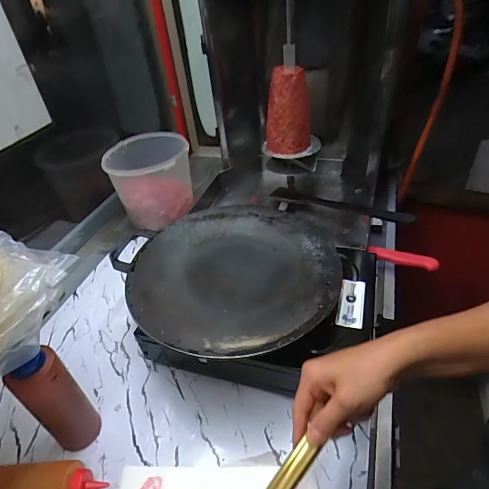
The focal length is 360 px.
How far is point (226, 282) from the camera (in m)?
0.565
